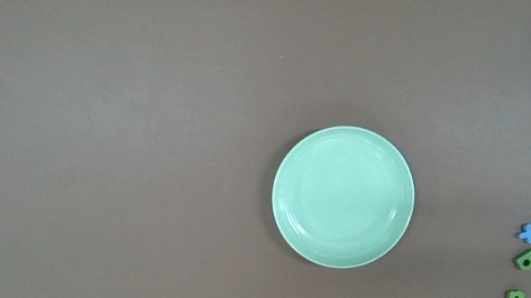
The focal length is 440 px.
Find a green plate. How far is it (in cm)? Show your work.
Pixel: (342, 197)
Opposite edges: (272, 197), (414, 197)
Size in the image = 414 - 272 = 142 px
Actual size ~ 20.0 cm
Distance from the camera = focal length * actual size / size in the image = 440 * 20.0 / 142 = 62.0 cm
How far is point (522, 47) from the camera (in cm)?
61.7
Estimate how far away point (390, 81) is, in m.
0.617
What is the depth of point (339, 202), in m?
0.629
